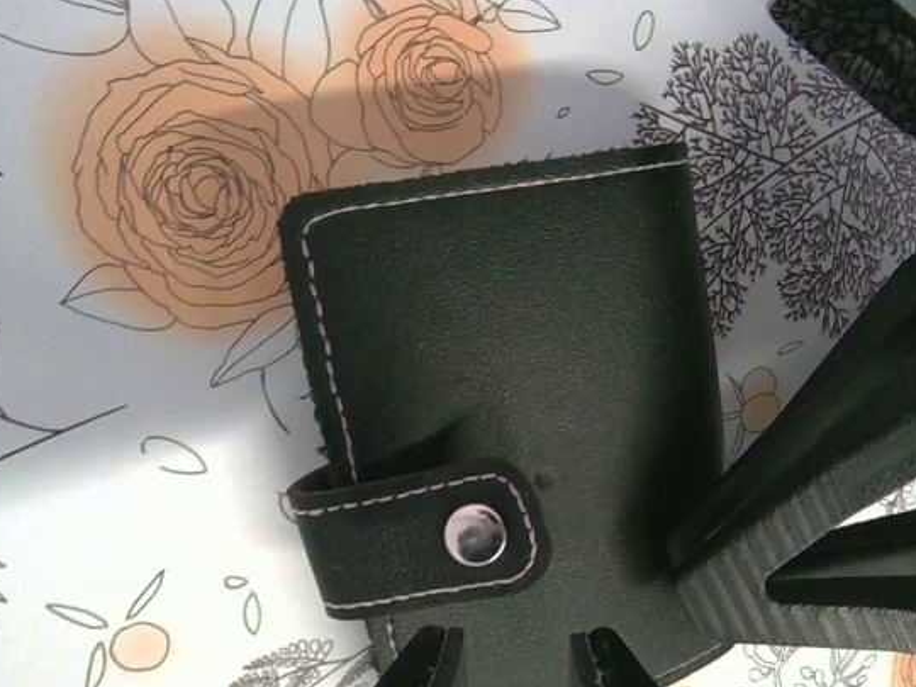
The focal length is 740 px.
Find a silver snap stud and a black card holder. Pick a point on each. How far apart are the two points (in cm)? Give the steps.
Silver snap stud: at (475, 535), depth: about 11.7 cm
Black card holder: at (496, 285), depth: about 11.9 cm
Gap in the image plane: about 4.0 cm
Depth gap = 11.9 - 11.7 = 0.2 cm
Distance = sqrt(gap in the image plane^2 + depth gap^2) = sqrt(4.0^2 + 0.2^2) = 4.0 cm
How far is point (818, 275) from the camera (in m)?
0.166
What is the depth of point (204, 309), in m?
0.120
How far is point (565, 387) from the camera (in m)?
0.128
